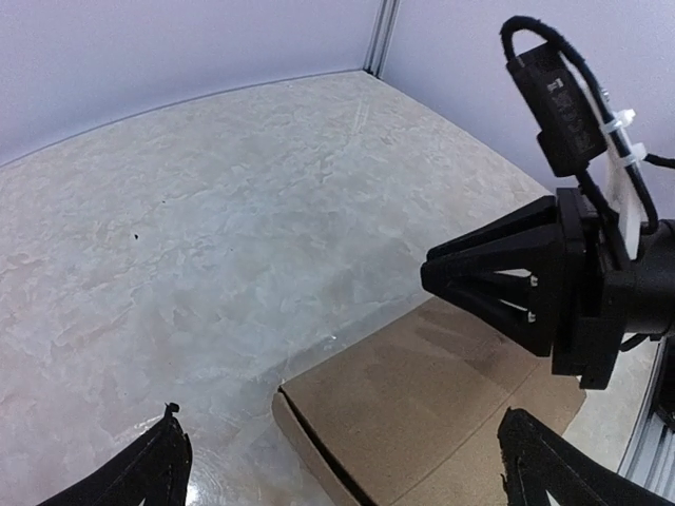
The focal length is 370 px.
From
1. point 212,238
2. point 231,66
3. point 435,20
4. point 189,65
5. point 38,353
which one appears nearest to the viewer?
point 38,353

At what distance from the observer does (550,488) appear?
0.210ft

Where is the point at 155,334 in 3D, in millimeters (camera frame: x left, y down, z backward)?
(141, 62, -258)

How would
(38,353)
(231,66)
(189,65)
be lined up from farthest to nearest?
1. (231,66)
2. (189,65)
3. (38,353)

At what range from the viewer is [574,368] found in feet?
0.433

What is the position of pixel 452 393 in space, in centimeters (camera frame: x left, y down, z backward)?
(-6.7, 8.3, -20.3)

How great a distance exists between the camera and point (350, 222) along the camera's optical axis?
1.249 feet

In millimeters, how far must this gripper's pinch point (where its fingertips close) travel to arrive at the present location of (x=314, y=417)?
101

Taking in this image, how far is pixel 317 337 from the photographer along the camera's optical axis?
11.23 inches

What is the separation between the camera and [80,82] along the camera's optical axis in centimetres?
39.2

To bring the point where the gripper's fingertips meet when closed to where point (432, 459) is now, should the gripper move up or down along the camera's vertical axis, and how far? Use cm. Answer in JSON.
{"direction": "down", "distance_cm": 5.7}

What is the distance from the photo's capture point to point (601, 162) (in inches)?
18.63

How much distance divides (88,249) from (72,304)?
0.204 ft

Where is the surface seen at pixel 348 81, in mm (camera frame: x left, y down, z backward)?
(-18, -323, -649)

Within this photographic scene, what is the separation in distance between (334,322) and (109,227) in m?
0.238

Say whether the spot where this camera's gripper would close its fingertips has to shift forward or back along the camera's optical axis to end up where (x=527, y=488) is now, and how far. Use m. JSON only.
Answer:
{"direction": "back", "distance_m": 0.017}

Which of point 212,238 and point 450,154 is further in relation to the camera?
point 450,154

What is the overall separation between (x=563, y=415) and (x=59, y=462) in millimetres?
341

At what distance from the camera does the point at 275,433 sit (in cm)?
22.8

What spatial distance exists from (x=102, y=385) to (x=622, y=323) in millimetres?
307

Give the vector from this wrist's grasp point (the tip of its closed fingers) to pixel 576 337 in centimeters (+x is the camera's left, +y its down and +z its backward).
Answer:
(-9.3, -1.8, -3.0)

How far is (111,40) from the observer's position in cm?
38.4

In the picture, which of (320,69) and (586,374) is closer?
(586,374)

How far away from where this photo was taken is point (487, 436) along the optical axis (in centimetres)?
18.2

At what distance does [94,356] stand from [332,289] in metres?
0.205

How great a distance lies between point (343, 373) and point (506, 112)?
1.906ft
